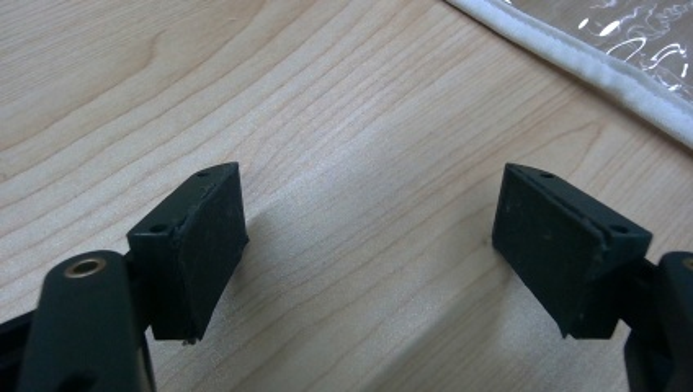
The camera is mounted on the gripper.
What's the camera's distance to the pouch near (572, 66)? 13cm.
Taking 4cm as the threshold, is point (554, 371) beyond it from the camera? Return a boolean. True
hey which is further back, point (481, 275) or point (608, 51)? Point (608, 51).
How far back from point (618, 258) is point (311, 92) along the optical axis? 7cm.
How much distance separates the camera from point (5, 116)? 12cm.
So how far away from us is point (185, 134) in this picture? 12cm.
